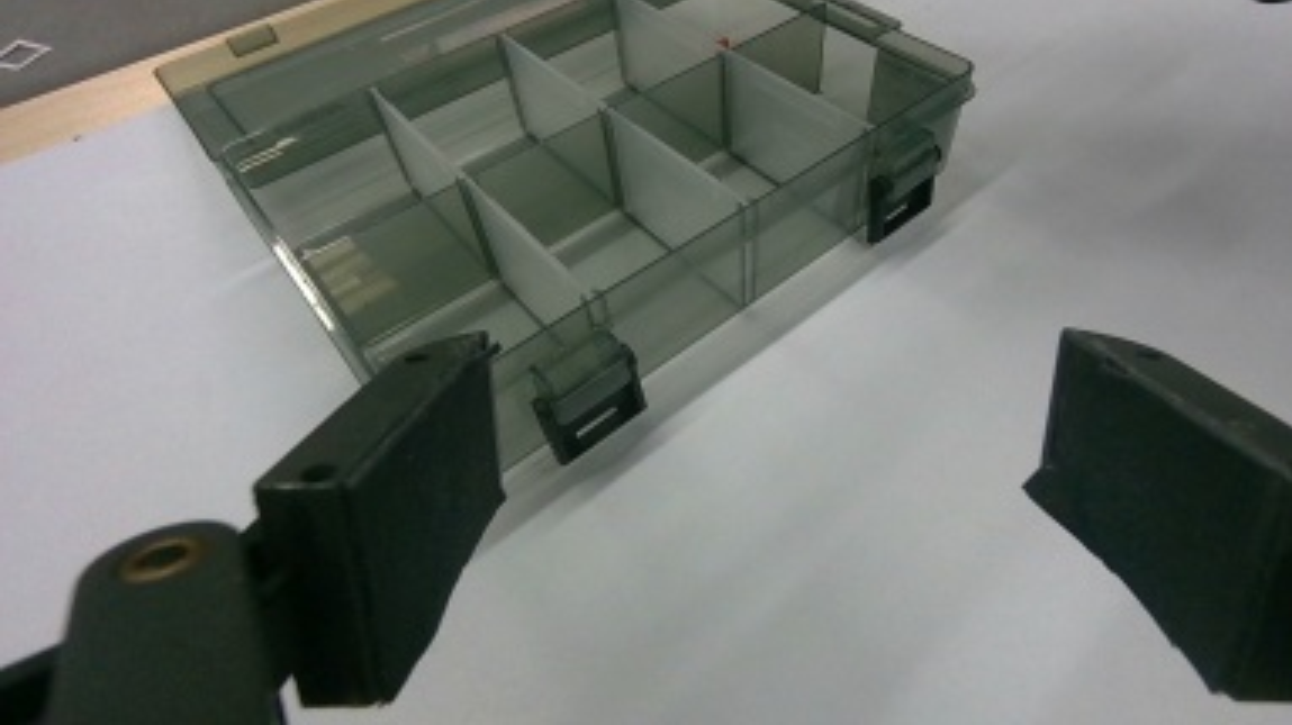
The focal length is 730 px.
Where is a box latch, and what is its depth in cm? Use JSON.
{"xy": [588, 399], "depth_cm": 17.5}
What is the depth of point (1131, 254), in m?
0.234
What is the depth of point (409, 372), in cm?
8.6
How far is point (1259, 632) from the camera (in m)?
0.068
